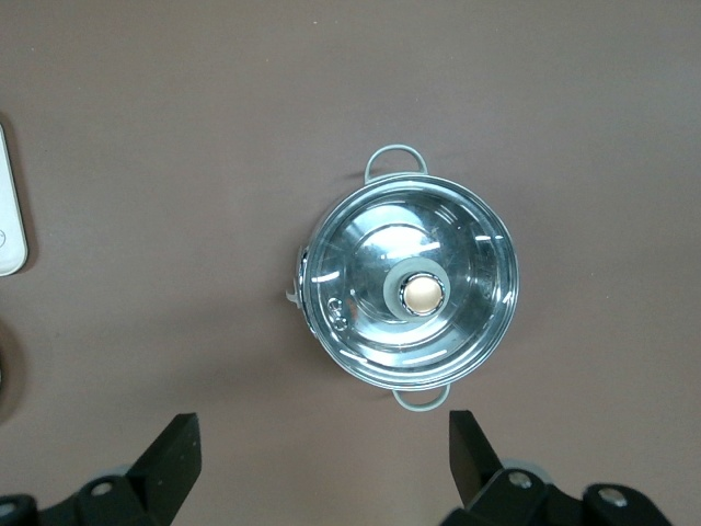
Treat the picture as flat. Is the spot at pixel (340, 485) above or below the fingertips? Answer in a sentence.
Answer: In the picture, the spot at pixel (340, 485) is below the fingertips.
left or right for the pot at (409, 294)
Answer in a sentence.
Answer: The pot at (409, 294) is positioned to the gripper's right.
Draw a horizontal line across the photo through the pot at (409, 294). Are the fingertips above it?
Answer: No.
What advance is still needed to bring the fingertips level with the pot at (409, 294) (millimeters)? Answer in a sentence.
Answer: The forward distance from the fingertips along the gripper's pointing direction to the pot at (409, 294) is 254 mm.
